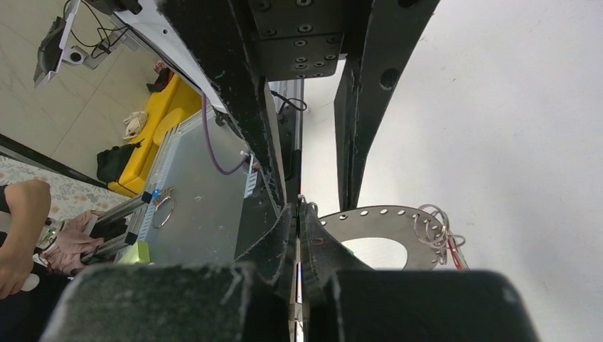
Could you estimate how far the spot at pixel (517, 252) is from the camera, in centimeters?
~29.8 centimeters
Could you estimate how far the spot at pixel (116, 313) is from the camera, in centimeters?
~3.0 centimeters
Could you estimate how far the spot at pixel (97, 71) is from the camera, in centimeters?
~264.7 centimeters
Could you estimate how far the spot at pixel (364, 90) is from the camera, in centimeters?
~12.4 centimeters
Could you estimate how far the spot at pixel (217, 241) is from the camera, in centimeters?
~58.2 centimeters
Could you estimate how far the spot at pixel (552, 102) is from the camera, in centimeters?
~35.2 centimeters
